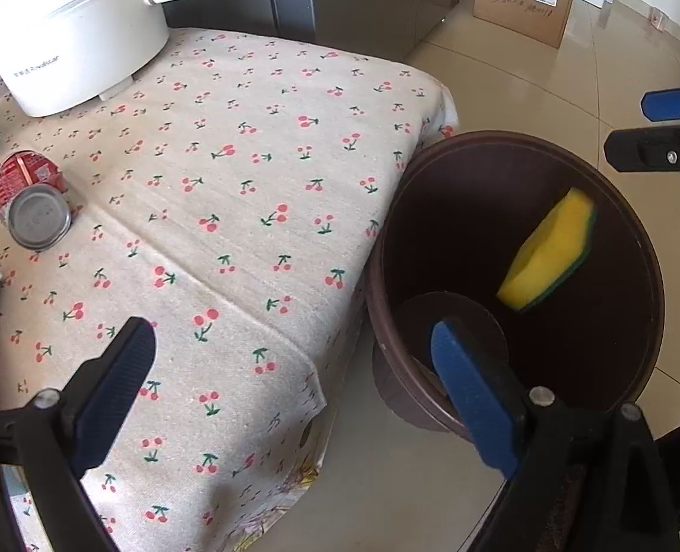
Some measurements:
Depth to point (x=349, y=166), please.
It's 0.228 metres away.

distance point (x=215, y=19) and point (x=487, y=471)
That's roughly 0.794 metres.

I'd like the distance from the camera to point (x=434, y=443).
Looks like 0.440 metres.

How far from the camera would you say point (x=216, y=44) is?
Depth: 0.331 metres.

